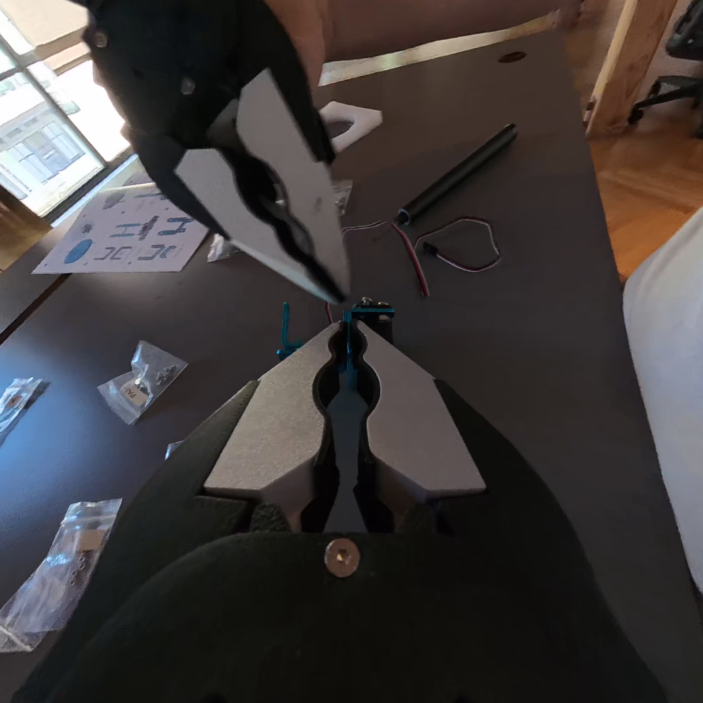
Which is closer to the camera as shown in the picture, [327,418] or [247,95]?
[327,418]

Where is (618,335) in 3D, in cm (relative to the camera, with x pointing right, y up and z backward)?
(15.4, 0.9, -17.0)

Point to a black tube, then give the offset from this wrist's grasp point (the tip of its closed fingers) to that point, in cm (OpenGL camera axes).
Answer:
(458, 173), offset (10.0, 15.1, -12.1)

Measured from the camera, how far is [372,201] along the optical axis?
12.14 inches

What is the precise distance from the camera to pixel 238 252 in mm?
319

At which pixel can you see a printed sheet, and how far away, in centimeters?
(125,235), 40.3 centimeters

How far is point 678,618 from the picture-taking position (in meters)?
0.109

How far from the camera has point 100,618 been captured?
0.047m

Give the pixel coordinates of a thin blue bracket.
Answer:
[349, 352]

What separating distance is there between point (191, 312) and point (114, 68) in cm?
18.2

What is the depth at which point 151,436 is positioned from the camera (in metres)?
0.213

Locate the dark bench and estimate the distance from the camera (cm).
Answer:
(494, 380), 17.4 cm

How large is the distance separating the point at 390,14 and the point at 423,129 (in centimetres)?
19.9

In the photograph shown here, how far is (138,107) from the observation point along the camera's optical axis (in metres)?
0.133

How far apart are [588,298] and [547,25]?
0.599 m

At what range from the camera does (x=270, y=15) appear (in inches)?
4.59

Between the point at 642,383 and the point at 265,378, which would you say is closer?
the point at 265,378

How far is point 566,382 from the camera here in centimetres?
16.4

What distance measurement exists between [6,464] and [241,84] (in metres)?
0.321

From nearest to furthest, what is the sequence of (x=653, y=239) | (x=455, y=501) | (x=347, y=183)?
(x=455, y=501) < (x=347, y=183) < (x=653, y=239)

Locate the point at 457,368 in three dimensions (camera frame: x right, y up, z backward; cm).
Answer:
(6.6, -1.1, -18.4)
